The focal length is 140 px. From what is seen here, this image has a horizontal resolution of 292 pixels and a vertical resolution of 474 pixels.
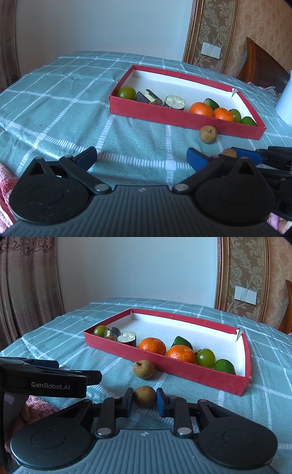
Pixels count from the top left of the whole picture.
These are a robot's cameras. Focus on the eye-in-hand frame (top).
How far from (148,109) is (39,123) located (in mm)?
179

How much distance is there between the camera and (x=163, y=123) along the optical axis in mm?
217

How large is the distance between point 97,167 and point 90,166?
0.075ft

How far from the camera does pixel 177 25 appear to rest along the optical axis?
71.9 centimetres

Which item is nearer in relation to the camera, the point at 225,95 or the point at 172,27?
the point at 225,95

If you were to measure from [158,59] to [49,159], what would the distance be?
586mm

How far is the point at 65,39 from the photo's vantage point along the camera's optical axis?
2.246ft

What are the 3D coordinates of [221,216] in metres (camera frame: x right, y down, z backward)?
(0.032, 0.040, -0.036)

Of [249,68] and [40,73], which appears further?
[249,68]

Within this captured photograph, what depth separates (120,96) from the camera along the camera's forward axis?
221 mm

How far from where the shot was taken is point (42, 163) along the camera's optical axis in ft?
0.236

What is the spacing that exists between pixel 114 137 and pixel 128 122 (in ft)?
0.133

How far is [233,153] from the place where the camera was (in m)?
0.150

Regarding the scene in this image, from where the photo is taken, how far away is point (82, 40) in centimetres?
72.1

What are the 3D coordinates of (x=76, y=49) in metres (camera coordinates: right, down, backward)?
(-0.428, -0.435, -0.745)

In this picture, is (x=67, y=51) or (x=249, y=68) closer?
(x=67, y=51)

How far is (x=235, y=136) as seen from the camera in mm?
210
